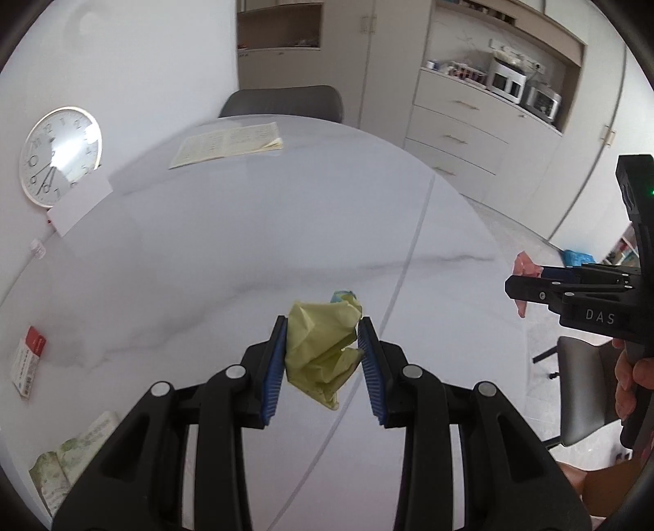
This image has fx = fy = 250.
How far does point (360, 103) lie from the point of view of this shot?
around 1.709 meters

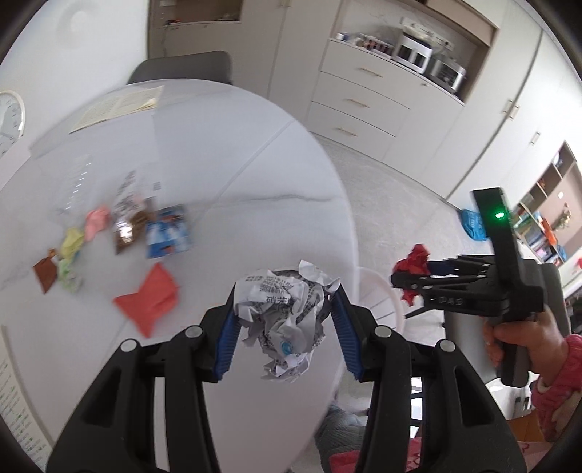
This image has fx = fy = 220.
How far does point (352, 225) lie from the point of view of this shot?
around 0.347 meters

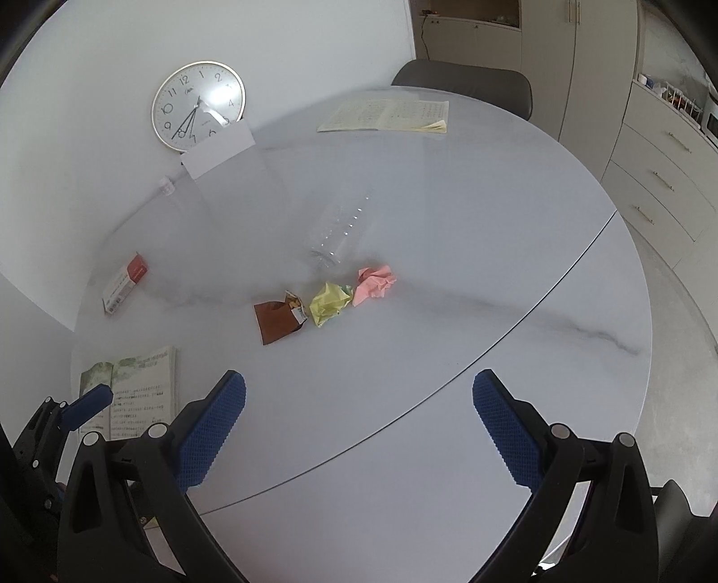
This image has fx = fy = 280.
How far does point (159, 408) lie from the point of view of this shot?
around 0.279 meters

